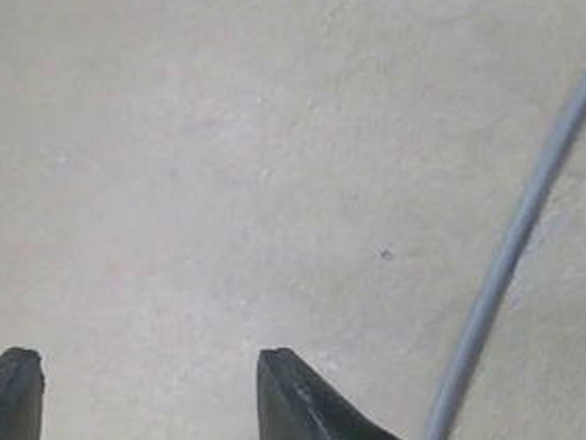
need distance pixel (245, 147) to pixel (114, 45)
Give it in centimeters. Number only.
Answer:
6.6
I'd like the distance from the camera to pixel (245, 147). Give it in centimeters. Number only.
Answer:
27.6
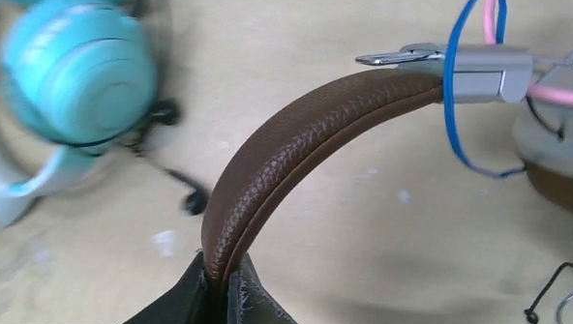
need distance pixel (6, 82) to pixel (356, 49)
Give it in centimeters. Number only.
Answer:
19.5
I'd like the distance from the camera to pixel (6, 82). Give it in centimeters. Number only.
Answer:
21.8
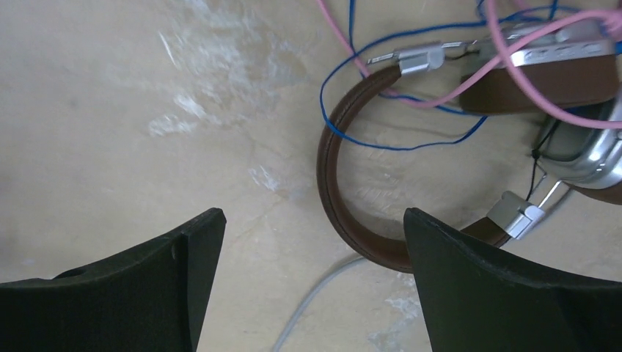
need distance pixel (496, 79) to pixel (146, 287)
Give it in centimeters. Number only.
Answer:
19.0
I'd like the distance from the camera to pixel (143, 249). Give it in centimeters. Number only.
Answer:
9.3
